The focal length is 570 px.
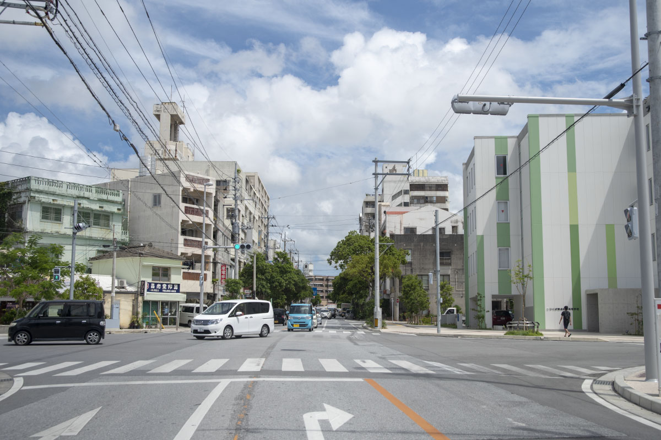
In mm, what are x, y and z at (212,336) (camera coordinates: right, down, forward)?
(-5666, 5613, 27312)

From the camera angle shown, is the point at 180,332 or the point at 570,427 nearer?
the point at 570,427

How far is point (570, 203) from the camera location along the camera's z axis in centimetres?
3838

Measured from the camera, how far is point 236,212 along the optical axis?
4803 cm

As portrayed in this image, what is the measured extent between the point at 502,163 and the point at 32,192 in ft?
124

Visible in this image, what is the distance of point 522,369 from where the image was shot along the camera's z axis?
1482 cm

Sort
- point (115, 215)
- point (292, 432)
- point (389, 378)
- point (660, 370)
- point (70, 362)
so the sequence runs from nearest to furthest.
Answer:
point (292, 432), point (660, 370), point (389, 378), point (70, 362), point (115, 215)

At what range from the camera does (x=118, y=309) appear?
39.3 meters

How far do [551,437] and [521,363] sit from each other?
32.6 feet

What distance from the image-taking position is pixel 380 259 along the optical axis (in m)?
55.6

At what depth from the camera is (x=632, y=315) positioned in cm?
3422

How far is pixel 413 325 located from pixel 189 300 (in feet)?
71.5

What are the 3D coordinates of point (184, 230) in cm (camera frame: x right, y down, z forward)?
(-1495, 105, 5844)

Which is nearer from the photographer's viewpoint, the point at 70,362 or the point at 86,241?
the point at 70,362

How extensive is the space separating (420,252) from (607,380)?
62.2 metres

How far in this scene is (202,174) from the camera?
229 ft

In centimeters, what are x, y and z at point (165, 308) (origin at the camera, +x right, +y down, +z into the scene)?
(-1386, 747, 4784)

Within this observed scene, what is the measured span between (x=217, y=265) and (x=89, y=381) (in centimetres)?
5248

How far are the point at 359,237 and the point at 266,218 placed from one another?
40.5 ft

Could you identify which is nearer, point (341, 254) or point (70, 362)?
point (70, 362)

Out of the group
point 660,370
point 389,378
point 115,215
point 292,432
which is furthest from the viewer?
point 115,215

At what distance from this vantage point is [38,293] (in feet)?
110

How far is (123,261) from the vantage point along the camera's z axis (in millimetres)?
47500
